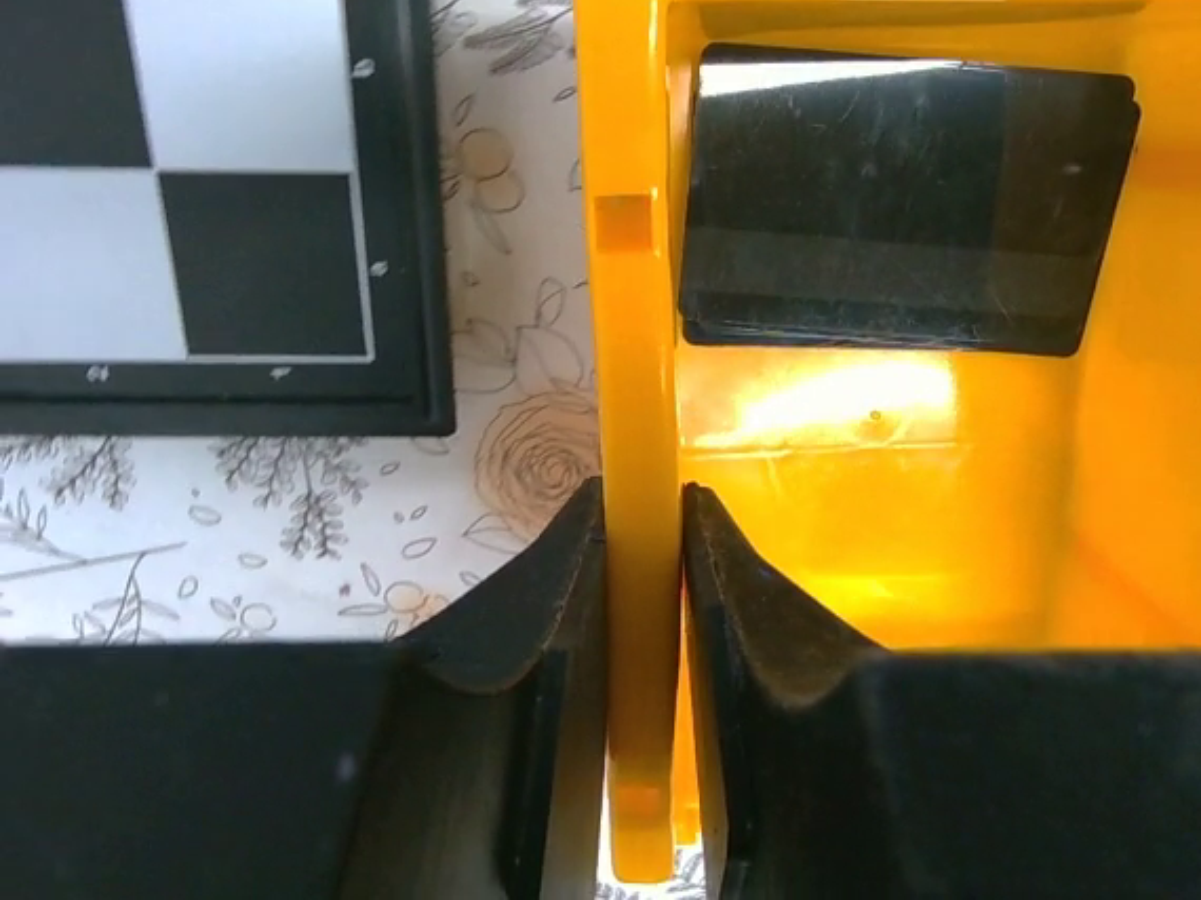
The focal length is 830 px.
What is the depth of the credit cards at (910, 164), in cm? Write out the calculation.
Physical size ~ 5.6 cm
Edge pixels: (906, 345), (913, 59)
Apparent size = sqrt((913 - 906)**2 + (345 - 59)**2) = 286 px
Distance from the camera = focal length * physical size / apparent size = 830 * 5.6 / 286 = 16.3 cm
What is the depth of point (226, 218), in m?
0.151
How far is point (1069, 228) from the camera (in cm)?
16.4
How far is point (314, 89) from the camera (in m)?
0.145
